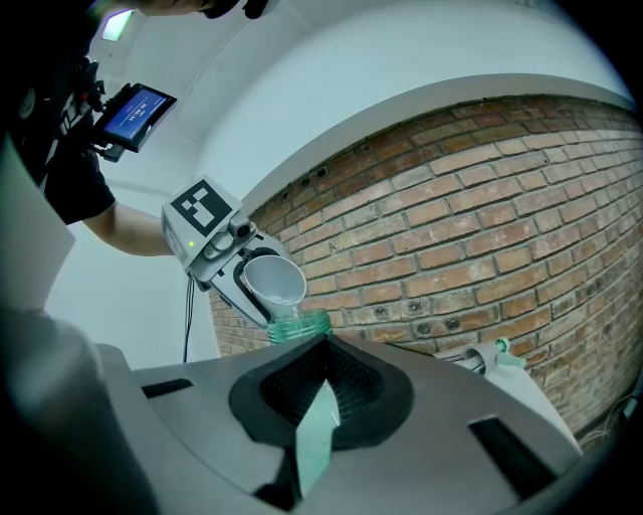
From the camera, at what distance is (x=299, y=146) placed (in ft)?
1.30

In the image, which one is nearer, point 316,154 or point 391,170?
point 391,170

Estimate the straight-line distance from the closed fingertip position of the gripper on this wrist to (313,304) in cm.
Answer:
42.0

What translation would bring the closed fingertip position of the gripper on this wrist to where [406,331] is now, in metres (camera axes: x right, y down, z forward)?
(0.221, 0.139, 0.251)

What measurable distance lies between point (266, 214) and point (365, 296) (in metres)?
0.57

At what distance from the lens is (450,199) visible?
0.31 metres

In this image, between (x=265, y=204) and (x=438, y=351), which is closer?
(x=438, y=351)

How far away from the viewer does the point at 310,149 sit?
16.01 inches

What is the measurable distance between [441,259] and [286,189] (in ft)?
2.04

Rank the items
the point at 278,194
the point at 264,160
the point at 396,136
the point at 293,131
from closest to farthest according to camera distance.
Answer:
the point at 396,136 < the point at 293,131 < the point at 264,160 < the point at 278,194

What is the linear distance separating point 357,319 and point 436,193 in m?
0.42

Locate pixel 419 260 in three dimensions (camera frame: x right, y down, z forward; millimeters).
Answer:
(238, 0, 354)

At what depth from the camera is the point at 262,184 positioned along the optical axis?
1.659 ft

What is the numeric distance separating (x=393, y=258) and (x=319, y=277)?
0.793ft

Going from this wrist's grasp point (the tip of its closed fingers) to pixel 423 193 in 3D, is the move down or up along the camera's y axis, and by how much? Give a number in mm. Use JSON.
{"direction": "up", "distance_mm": 232}

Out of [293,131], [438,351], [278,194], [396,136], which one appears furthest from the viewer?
[278,194]

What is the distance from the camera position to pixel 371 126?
1.146ft

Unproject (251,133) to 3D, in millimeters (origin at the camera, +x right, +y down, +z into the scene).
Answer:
(-373, -630, 580)

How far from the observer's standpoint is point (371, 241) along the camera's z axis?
1.397 feet

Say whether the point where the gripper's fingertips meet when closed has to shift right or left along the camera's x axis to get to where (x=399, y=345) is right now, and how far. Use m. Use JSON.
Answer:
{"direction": "right", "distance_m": 0.207}

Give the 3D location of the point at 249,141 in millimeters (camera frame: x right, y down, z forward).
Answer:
(-372, -574, 578)

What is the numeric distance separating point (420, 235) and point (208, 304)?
1480 mm

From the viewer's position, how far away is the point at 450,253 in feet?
1.03

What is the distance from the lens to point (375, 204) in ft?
1.38

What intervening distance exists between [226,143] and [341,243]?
3.525ft

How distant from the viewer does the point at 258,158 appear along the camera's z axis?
20.03 inches
